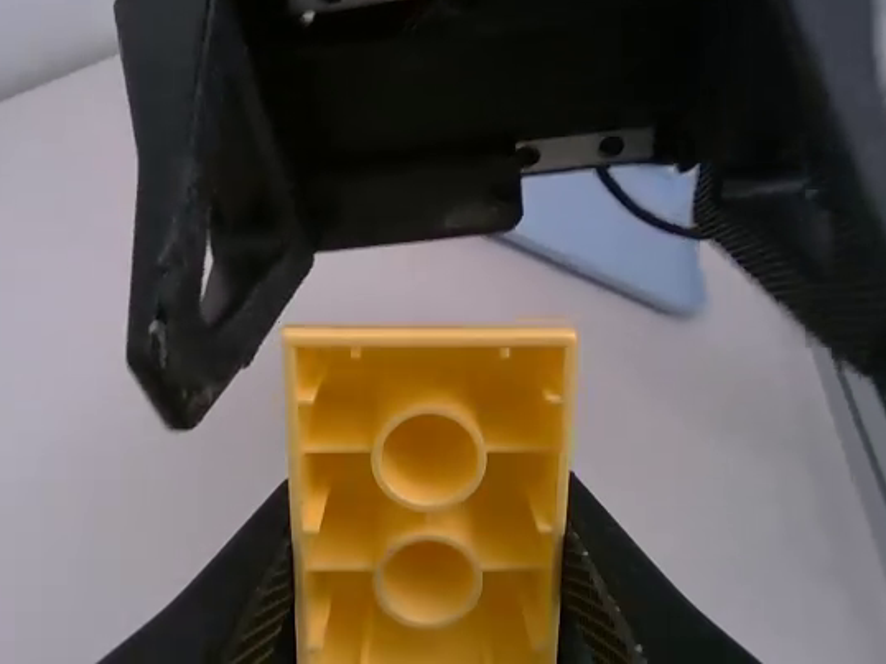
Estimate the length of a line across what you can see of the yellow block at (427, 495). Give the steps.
True size ≈ 3.3 cm
Opposite edges: (290, 495), (567, 495)
Size in the image = 567 - 290 = 277 px
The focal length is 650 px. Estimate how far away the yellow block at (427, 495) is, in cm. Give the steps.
Distance = focal length · true size / size in the image = 650 · 3.3 / 277 = 7.7 cm
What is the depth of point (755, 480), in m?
0.408
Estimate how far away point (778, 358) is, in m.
0.524
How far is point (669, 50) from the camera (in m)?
0.133
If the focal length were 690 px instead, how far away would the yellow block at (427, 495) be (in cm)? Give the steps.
Distance = focal length · true size / size in the image = 690 · 3.3 / 277 = 8.2 cm
